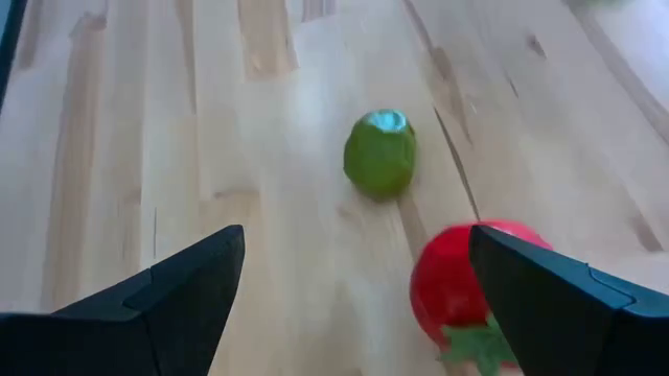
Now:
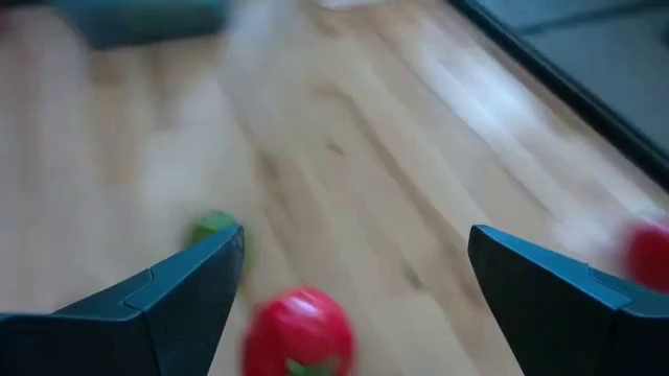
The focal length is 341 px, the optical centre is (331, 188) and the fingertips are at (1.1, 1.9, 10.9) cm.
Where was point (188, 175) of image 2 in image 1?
[345, 72]
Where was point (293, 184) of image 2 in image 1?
[473, 90]
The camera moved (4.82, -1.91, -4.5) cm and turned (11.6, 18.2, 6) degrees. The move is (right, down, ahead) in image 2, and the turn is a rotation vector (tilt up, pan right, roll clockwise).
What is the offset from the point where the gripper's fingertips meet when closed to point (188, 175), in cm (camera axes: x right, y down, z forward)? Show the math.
Same point in image 1: (345, 72)
Lens distortion: small
Corrected for the turn = (345, 72) rotated by (-11.6, -18.2, -6) degrees = (227, 147)
Disparity in x = 227 - 188 = 39 px
Pixels from centre = 227 - 331 = -104 px
Depth = (focal length * move right - pixels from centre * move ahead) / disparity = (341 * 4.82 - (-104) * (-4.5)) / 39 = (1643.62 - 468) / 39 = 1175.62 / 39 = 30.1 cm
Right of the camera = (x - centre x) * depth / focal length = (188 - 331) * 30.1 / 341 = -12.6 cm
Down from the camera = (y - centre y) * depth / focal length = (175 - 188) * 30.1 / 341 = -1.1 cm
From the fingertips = (right, down, depth) - fingertips = (-12.6, -1.1, 30.1) - (1.1, 1.9, 10.9) = (-13.7, -3.0, 19.2) cm
Between the fingers? no
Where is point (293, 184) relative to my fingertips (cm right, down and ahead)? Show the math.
Same point in image 1: (473, 90)
Lens distortion: small
Corrected for the turn = (473, 90) rotated by (-11.6, -18.2, -6) degrees = (348, 159)
Disparity in x = 348 - 293 = 55 px
Pixels from centre = 348 - 331 = 17 px
Depth = (focal length * move right - pixels from centre * move ahead) / disparity = (341 * 4.82 - 17 * (-4.5)) / 55 = (1643.62 - (-76.5)) / 55 = 1720.12 / 55 = 31.3 cm
Right of the camera = (x - centre x) * depth / focal length = (293 - 331) * 31.3 / 341 = -3.5 cm
Down from the camera = (y - centre y) * depth / focal length = (184 - 188) * 31.3 / 341 = -0.4 cm
From the fingertips = (right, down, depth) - fingertips = (-3.5, -0.4, 31.3) - (1.1, 1.9, 10.9) = (-4.6, -2.3, 20.4) cm
Between the fingers? no
